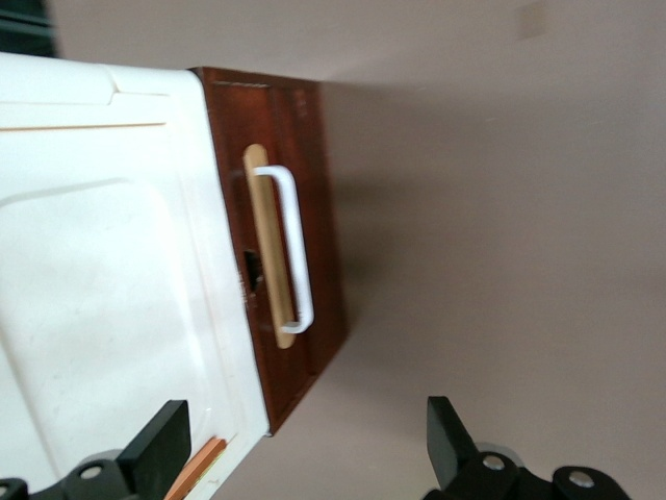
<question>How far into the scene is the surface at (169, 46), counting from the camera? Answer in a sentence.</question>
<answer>The range from the camera to the surface at (169, 46) is 543 millimeters.</answer>
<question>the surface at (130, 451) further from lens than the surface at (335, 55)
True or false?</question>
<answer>false</answer>
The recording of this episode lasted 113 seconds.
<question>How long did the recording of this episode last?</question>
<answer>113 seconds</answer>
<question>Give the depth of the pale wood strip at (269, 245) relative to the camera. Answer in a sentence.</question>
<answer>Measured from the camera, the pale wood strip at (269, 245) is 396 millimeters away.</answer>
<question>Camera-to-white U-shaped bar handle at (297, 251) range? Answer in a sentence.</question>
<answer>Looking through the camera, the white U-shaped bar handle at (297, 251) is about 393 millimeters away.</answer>
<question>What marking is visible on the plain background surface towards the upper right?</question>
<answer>A faint beige square patch</answer>
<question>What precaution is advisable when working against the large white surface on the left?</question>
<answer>One should avoid scraping it with hard parts, as its finish could be scratched.</answer>
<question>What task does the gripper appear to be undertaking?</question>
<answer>The gripper appears to be approaching a handle on a wooden front, possibly to pull it open.</answer>
